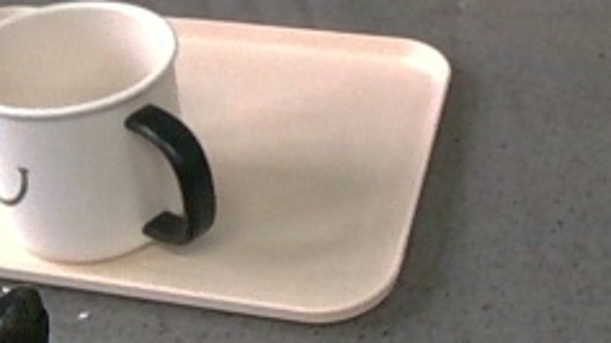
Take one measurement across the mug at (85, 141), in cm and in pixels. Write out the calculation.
True size: about 12.1 cm
Edges: (50, 7), (115, 254)
Apparent size = sqrt((115 - 50)^2 + (254 - 7)^2) = 255 px
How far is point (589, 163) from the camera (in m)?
0.531
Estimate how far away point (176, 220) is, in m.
0.452
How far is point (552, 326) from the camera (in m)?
0.431
